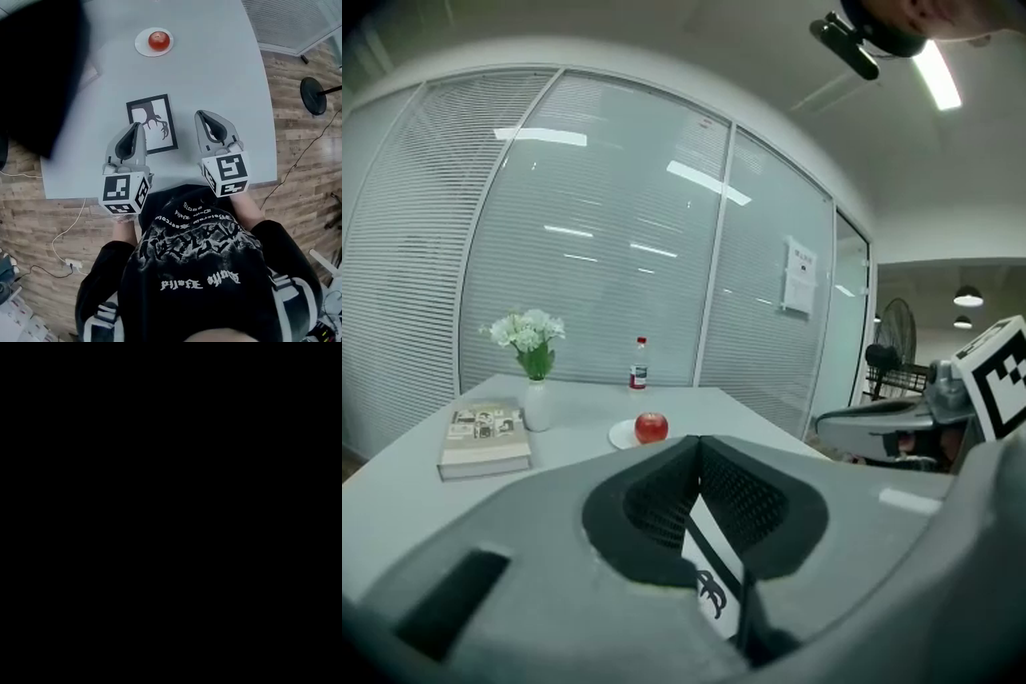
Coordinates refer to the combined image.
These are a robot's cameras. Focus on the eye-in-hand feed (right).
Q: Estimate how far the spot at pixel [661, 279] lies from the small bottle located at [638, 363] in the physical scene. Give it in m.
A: roughly 0.385 metres
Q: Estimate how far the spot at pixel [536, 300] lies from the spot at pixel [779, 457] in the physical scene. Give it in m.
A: roughly 0.910 metres
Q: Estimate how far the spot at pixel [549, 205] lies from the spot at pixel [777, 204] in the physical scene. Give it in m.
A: roughly 1.265 metres
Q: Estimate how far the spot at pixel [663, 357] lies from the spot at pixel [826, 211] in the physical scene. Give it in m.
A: roughly 1.757 metres
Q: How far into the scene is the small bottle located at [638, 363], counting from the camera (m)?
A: roughly 0.746 metres
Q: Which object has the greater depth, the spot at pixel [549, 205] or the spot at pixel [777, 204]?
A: the spot at pixel [777, 204]
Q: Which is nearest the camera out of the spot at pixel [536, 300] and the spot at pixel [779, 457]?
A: the spot at pixel [779, 457]
